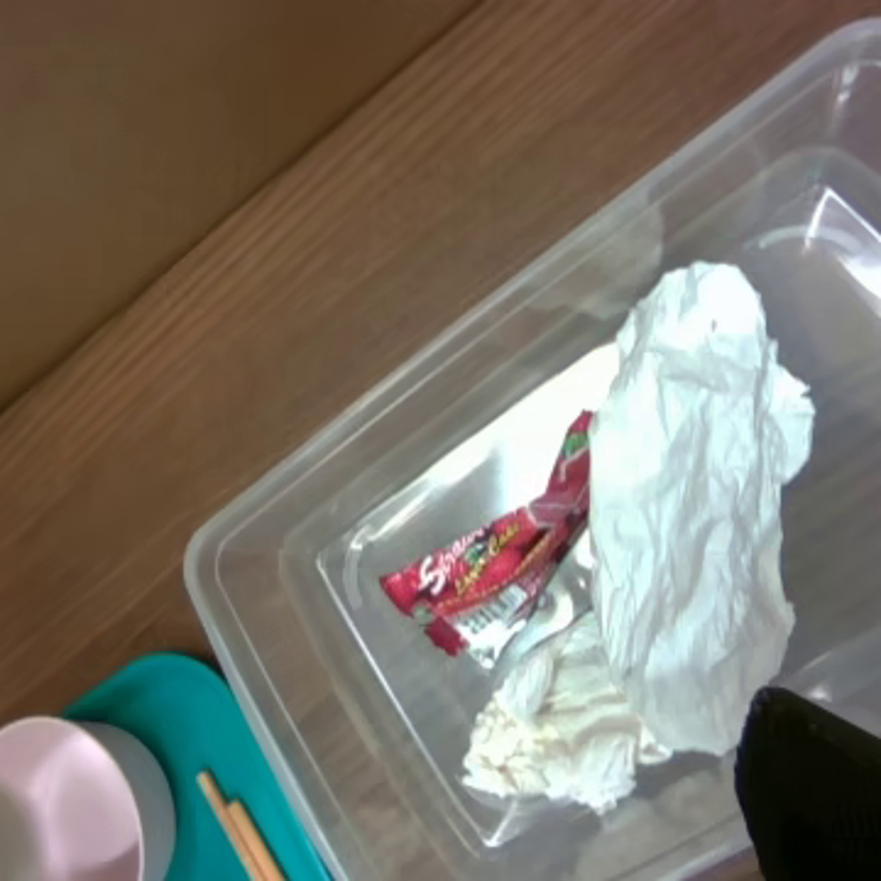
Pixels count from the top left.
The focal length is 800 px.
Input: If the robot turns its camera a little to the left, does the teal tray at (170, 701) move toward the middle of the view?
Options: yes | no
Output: yes
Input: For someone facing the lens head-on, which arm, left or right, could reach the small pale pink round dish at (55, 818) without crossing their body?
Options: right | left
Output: right
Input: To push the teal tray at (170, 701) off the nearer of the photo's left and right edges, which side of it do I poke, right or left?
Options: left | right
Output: right
